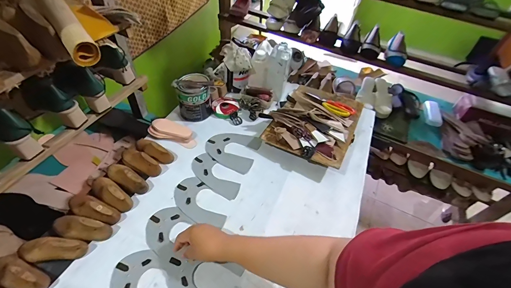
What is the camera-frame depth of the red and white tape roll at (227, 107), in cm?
93.8
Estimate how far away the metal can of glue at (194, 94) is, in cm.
87.6
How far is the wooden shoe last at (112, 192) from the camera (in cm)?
66.3
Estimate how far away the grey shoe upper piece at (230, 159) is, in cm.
82.9
